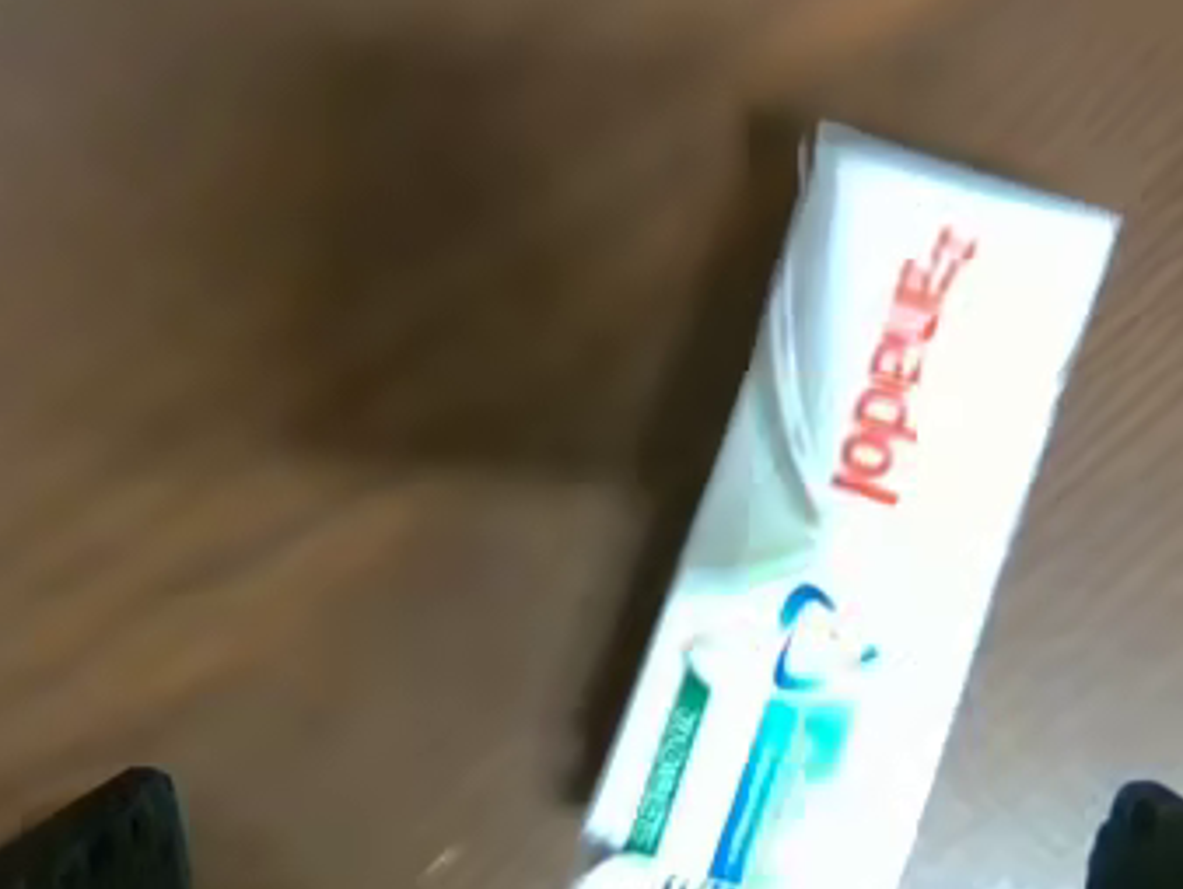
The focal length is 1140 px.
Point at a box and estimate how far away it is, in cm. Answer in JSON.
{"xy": [866, 568], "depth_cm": 17.0}
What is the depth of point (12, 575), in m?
0.208
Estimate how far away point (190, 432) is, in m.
0.206
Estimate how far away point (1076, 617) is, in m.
0.192
